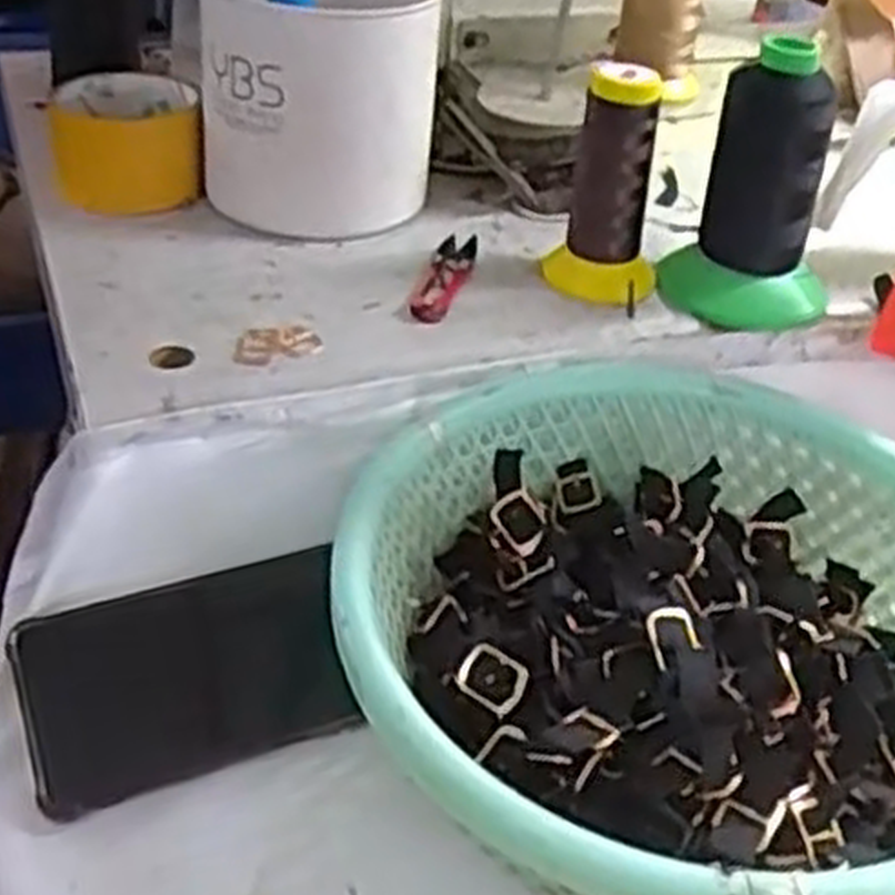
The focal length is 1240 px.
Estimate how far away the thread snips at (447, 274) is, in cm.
63.6
